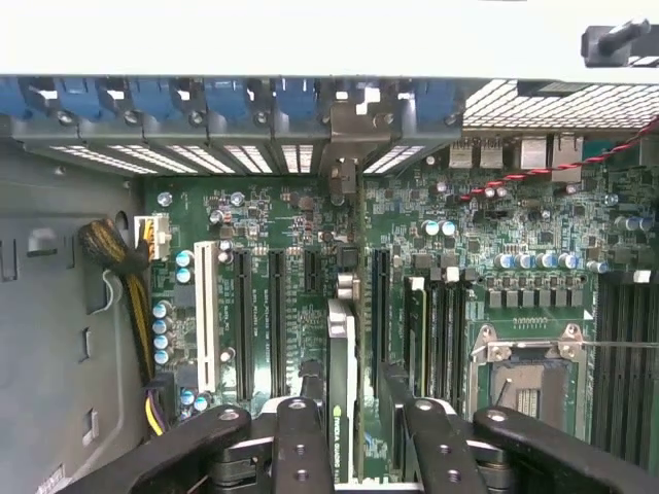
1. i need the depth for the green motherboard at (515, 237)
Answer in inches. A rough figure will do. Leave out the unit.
10
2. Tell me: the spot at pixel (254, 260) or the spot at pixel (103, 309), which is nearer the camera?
spot at pixel (103, 309)
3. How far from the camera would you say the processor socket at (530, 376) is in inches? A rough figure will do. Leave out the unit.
10
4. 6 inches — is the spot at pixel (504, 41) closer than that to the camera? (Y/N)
Y
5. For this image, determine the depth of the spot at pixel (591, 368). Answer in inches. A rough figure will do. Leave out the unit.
10
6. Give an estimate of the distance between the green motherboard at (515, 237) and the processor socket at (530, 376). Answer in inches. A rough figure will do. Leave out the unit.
3
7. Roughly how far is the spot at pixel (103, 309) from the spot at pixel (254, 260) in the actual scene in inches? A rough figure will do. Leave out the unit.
3
